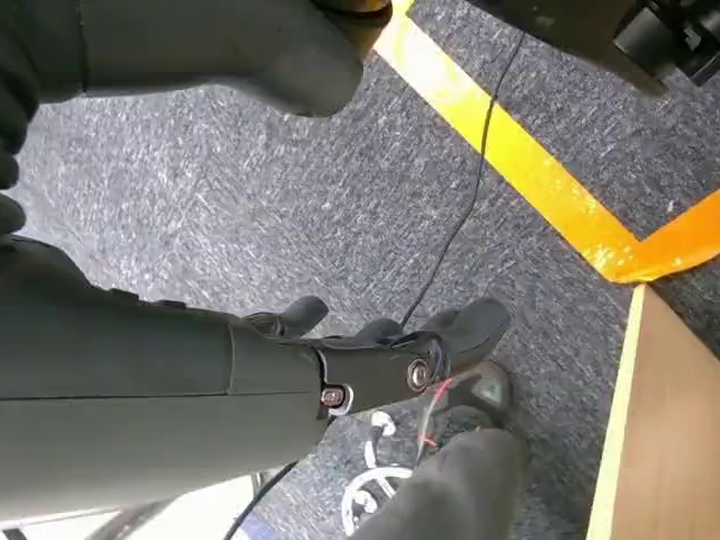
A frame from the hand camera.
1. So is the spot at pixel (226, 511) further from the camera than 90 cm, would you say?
Yes
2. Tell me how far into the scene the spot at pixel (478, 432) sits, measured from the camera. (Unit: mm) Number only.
699
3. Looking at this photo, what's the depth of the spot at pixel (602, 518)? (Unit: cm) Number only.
31.9
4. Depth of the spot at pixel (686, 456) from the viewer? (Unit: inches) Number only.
16.8
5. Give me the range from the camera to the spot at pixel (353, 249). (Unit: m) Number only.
0.931
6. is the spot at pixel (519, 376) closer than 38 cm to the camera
No
